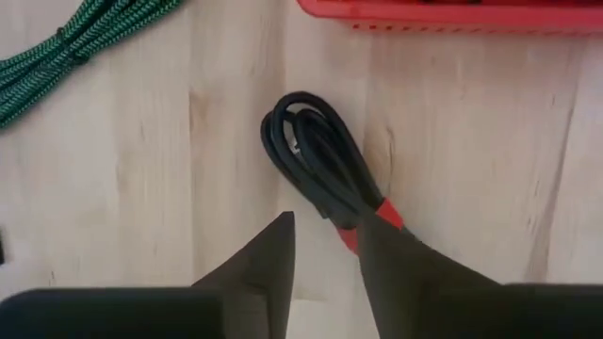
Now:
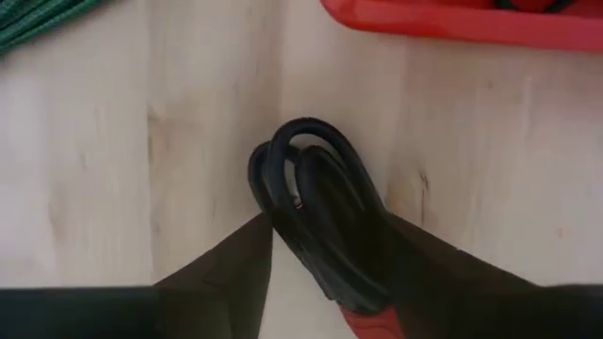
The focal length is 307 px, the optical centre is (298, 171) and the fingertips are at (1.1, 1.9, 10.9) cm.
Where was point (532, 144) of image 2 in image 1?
[467, 104]
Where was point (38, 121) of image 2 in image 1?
[113, 104]
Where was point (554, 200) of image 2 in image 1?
[485, 143]
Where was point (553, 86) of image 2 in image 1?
[476, 63]
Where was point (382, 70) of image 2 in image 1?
[355, 57]
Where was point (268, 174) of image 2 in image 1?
[273, 131]
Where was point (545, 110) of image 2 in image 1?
[472, 80]
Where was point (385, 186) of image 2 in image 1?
[363, 139]
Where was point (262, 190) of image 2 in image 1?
[271, 144]
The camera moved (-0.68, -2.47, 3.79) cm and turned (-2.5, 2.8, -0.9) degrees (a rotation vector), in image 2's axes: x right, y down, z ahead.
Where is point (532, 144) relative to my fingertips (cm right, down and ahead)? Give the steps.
In image 1: (467, 104)
Lens distortion: small
Without the rotation = (467, 104) rotated by (2.5, -2.8, 0.9) degrees = (451, 94)
Shift in x = 451 - 532 = -81 px
Pixels from centre = 451 - 298 = 153 px
Depth = (focal length * move right - pixels from centre * move ahead) / shift = (307 * (-0.68) - 153 * 3.79) / (-81) = (-208.76 - 579.87) / (-81) = -788.63 / (-81) = 9.7 cm
Right of the camera = (x - centre x) * depth / focal length = (532 - 298) * 9.7 / 307 = 7.4 cm
Down from the camera = (y - centre y) * depth / focal length = (144 - 171) * 9.7 / 307 = -0.9 cm
From the fingertips = (right, down, depth) - fingertips = (7.4, -0.9, 9.7) - (1.1, 1.9, 10.9) = (6.3, -2.8, -1.2) cm
Would the fingertips close on that exact spot? no
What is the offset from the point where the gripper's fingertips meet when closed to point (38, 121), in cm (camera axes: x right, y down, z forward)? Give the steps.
In image 1: (113, 104)
Lens distortion: small
Without the rotation = (113, 104) rotated by (2.5, -2.8, 0.9) degrees = (91, 84)
Shift in x = 91 - 38 = 53 px
Pixels from centre = 91 - 298 = -207 px
Depth = (focal length * move right - pixels from centre * move ahead) / shift = (307 * (-0.68) - (-207) * 3.79) / 53 = (-208.76 - (-784.53)) / 53 = 575.77 / 53 = 10.9 cm
Right of the camera: about -9.4 cm
Down from the camera: about -1.8 cm
From the fingertips = (right, down, depth) - fingertips = (-9.4, -1.8, 10.9) - (1.1, 1.9, 10.9) = (-10.5, -3.7, 0.0) cm
Would the fingertips close on that exact spot? no
